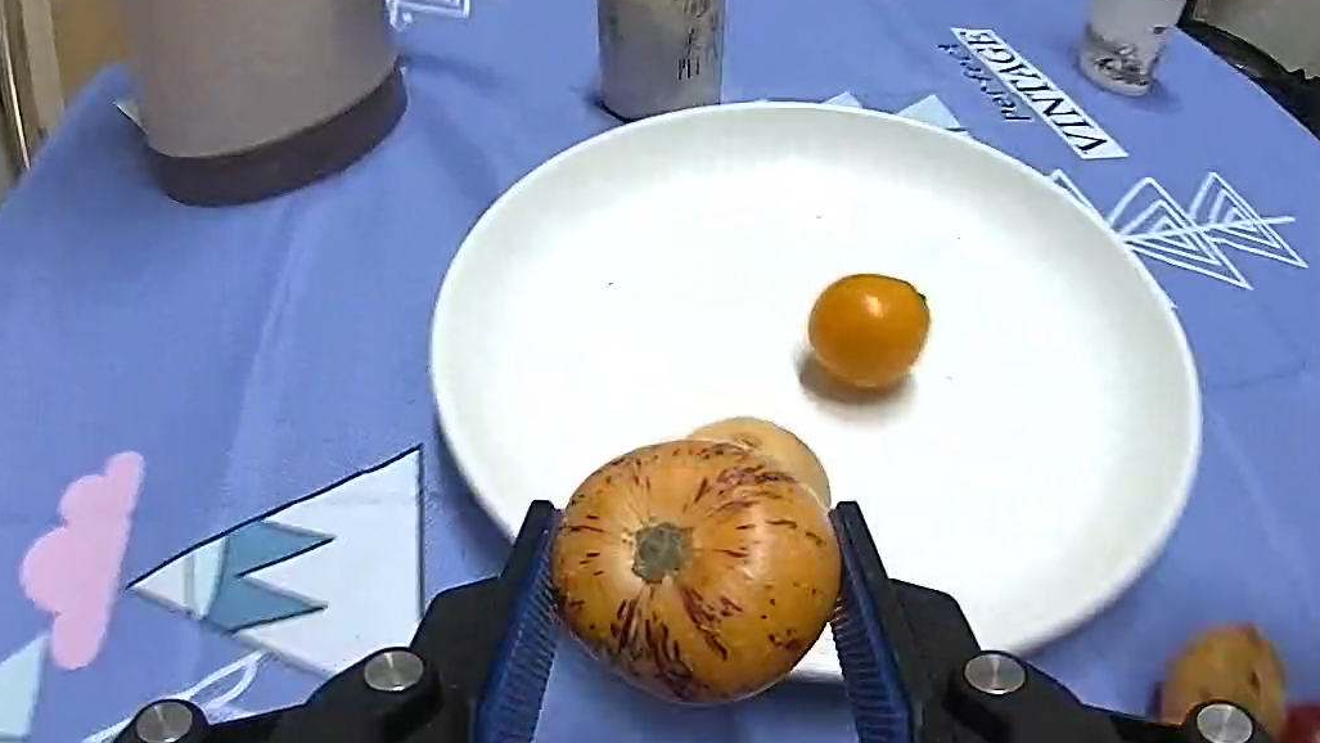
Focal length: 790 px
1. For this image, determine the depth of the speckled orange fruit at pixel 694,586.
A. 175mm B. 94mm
B
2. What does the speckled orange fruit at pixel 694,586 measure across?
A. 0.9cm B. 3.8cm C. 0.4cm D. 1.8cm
B
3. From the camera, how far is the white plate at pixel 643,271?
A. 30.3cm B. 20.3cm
A
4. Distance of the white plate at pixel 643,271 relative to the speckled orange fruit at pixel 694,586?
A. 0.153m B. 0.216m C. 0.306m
B
